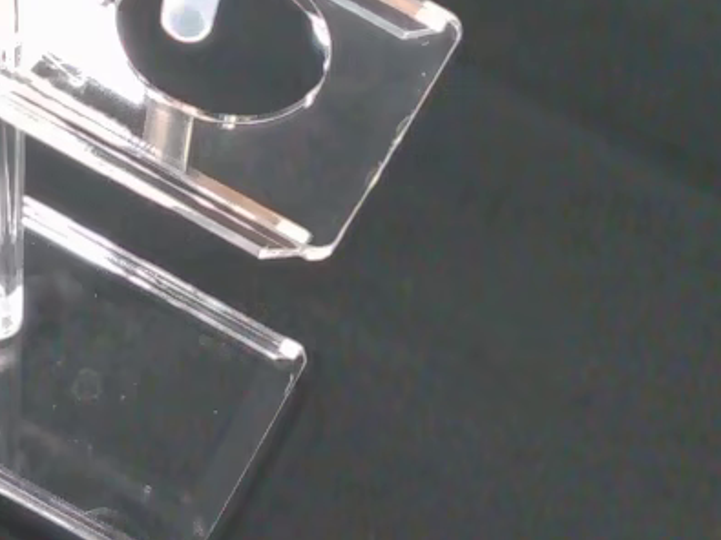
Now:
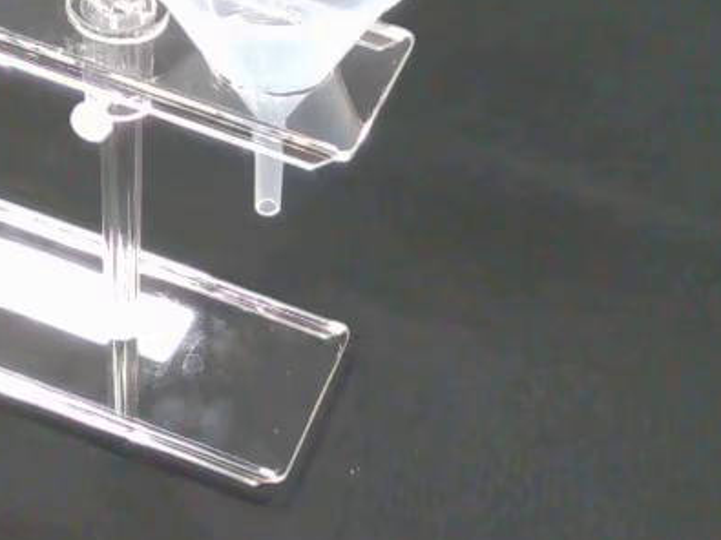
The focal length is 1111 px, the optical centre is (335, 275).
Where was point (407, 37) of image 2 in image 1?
[451, 24]
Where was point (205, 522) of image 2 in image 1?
out of view
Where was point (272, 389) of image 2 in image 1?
[192, 431]
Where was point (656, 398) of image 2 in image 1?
[689, 491]
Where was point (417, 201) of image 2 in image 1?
[421, 172]
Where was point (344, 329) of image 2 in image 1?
[299, 351]
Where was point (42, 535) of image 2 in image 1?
out of view
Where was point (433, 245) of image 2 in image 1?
[434, 238]
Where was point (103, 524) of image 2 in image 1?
out of view
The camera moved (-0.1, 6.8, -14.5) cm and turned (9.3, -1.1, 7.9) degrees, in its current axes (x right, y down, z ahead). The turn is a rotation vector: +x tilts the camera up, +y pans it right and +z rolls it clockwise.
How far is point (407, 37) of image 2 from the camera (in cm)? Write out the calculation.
Same point in image 1: (451, 24)
Lens distortion: small
Corrected for the turn = (451, 24) rotated by (-9.3, 1.1, -7.9) degrees = (447, 193)
Parallax in y = 193 − 37 = 156 px
Pixels from centre = 193 − 275 = -82 px
Depth = (focal length × move down − pixels from centre × move ahead) ÷ parallax = (1111 × 6.8 − (-82) × (-14.5)) ÷ 156 = (7554.8 − 1189) ÷ 156 = 6365.8 ÷ 156 = 40.8 cm
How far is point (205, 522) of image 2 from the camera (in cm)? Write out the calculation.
Same point in image 1: out of view, so can't triangulate
Depth by eye ≈ 47.0 cm
